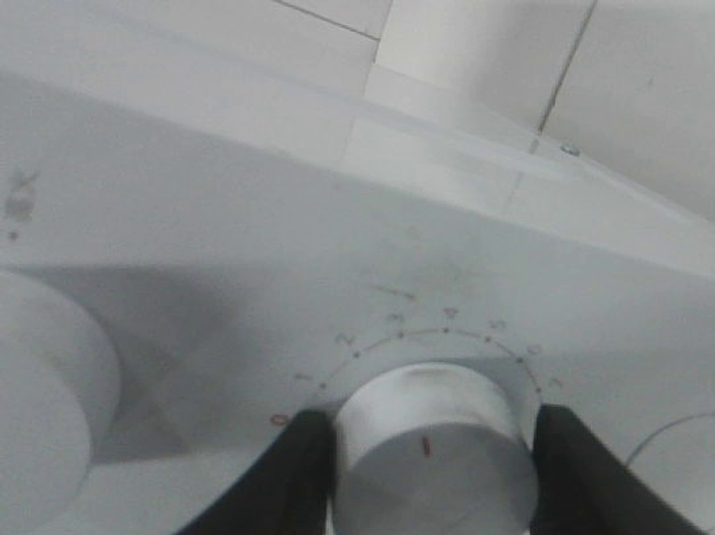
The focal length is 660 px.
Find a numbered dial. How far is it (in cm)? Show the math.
Location: (430, 480)
Endpoints: (336, 469), (534, 469)
Size in pixels = 534 - 336 = 198 px
Physical size ~ 3.2 cm
Depth = focal length * physical size / size in pixels = 660 * 3.2 / 198 = 10.7 cm
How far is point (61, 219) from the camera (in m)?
0.097
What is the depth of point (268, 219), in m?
0.103
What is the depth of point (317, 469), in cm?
10.6
